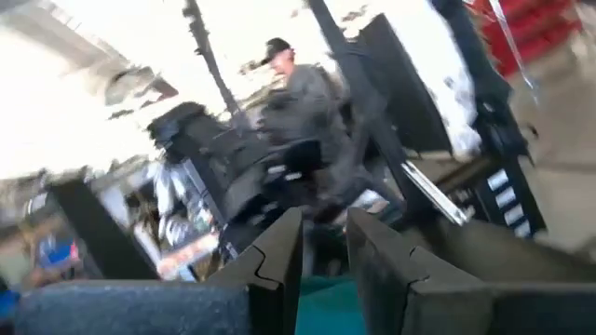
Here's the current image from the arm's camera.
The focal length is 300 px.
The estimated distance from the surface at 521,75 to the surface at 47,138 is 5.78 m.
When the surface at 131,94 and the surface at 242,18 are compared by camera distance, the farther is the surface at 131,94.
The estimated depth of the surface at 521,75 from the camera is 3.77 m.
